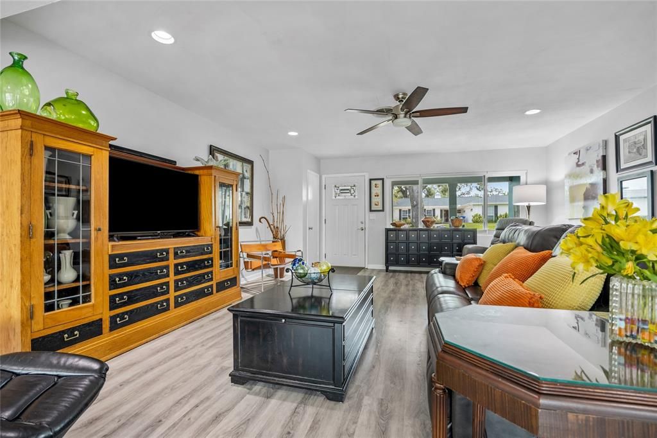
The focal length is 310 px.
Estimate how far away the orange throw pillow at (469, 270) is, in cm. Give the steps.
Edge pixels: (477, 254), (463, 287)
Real span ≈ 31.8 cm
Span in pixels = √((477 − 463)² + (287 − 254)²) = 36 px
Distance = focal length × real span / span in pixels = 310 × 31.8 / 36 = 273.8 cm
